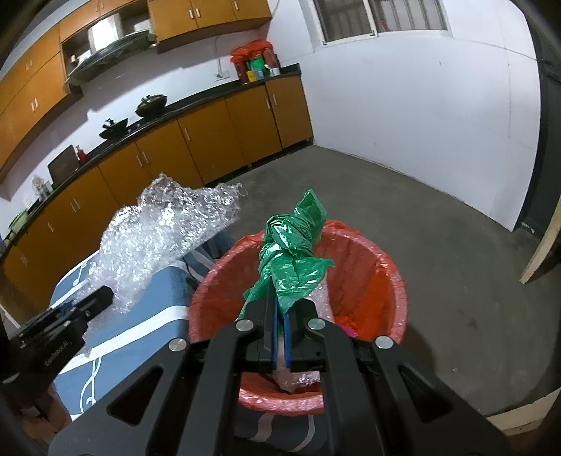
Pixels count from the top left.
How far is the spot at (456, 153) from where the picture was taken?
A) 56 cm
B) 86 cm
B)
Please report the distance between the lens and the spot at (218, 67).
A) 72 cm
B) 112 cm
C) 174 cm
C)
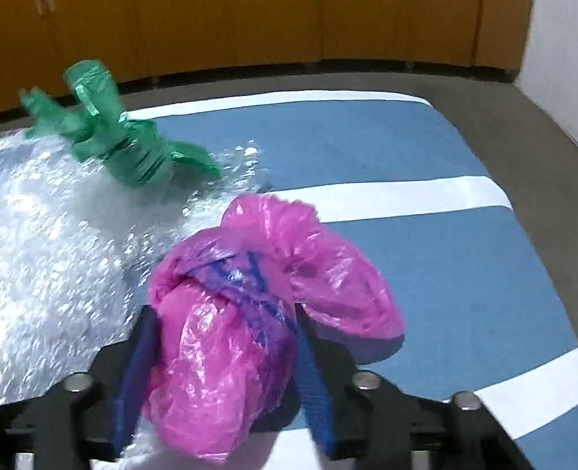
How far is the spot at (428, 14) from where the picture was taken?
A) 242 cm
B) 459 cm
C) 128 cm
C)
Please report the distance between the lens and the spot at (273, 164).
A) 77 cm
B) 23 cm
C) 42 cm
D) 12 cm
B)
